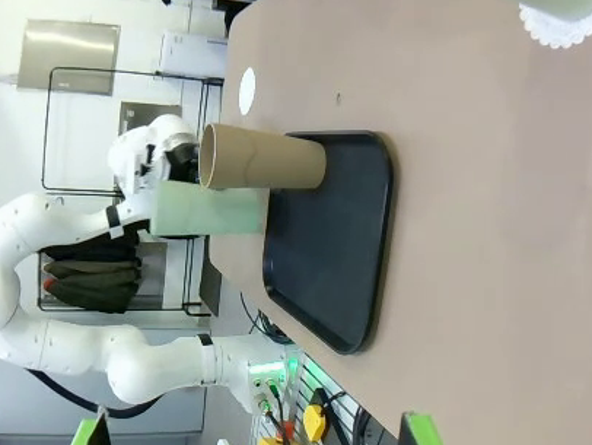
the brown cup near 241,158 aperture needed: 7.2 centimetres
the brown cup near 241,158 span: 16.7 centimetres
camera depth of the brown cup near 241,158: 63.9 centimetres
